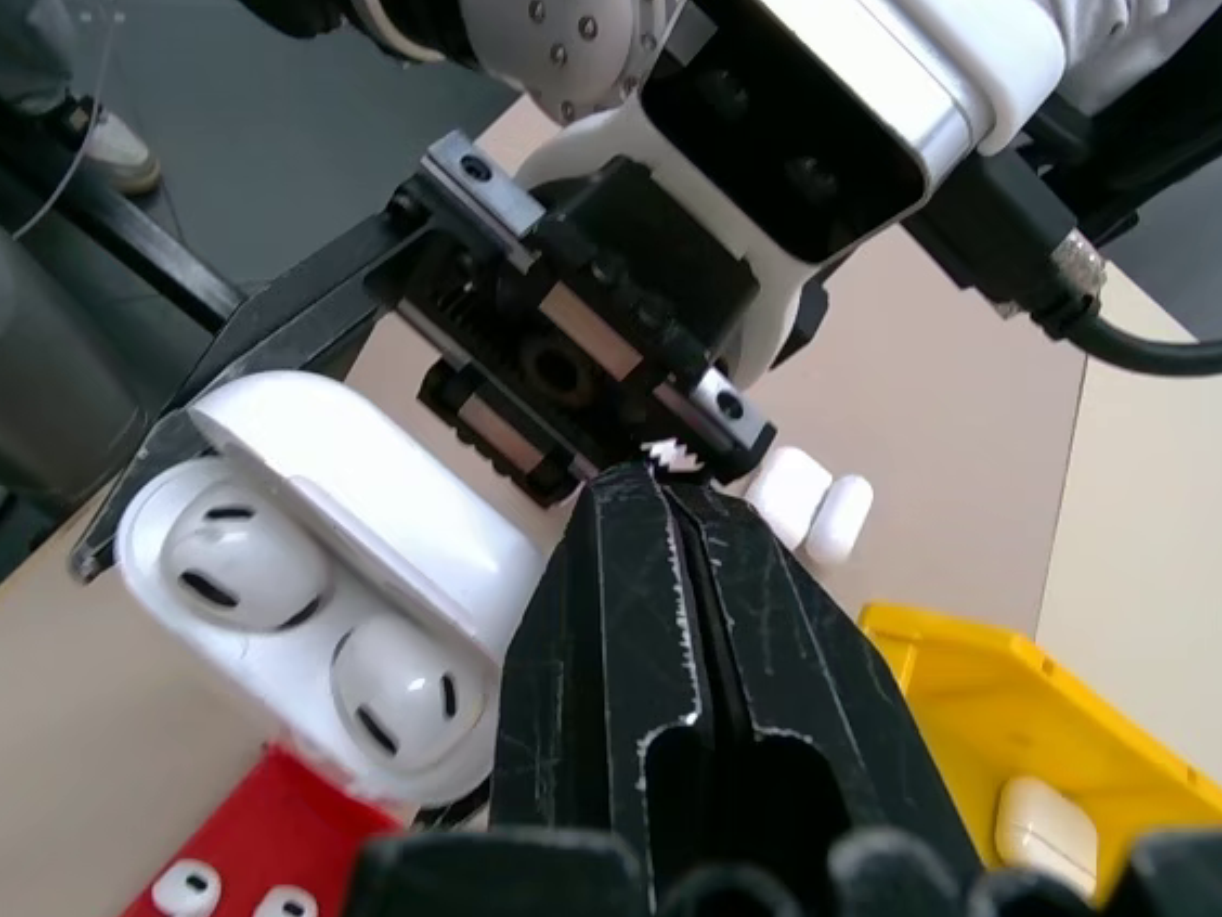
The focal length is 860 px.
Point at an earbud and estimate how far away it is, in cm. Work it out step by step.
Pixel: (248, 569)
Edge pixels: (182, 512), (306, 618)
Span in pixels = √((306 - 182)² + (618 - 512)²) = 163 px
Actual span ≈ 1.8 cm
Depth = focal length · actual span / span in pixels = 860 · 1.8 / 163 = 9.5 cm
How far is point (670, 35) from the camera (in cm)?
11.2
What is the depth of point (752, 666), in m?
0.062
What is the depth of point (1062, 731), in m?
0.311
